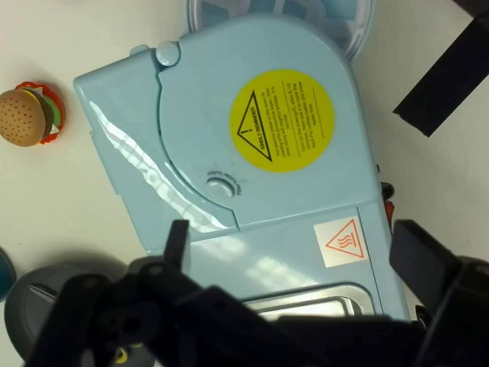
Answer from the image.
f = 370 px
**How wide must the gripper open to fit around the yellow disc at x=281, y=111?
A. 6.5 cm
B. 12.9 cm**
A. 6.5 cm

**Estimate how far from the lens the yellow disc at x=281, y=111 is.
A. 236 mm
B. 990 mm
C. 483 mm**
A. 236 mm

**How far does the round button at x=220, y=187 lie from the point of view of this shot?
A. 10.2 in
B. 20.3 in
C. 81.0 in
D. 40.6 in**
A. 10.2 in

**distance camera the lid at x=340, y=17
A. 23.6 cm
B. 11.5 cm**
A. 23.6 cm

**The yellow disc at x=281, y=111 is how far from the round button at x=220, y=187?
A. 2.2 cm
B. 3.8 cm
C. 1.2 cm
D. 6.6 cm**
D. 6.6 cm

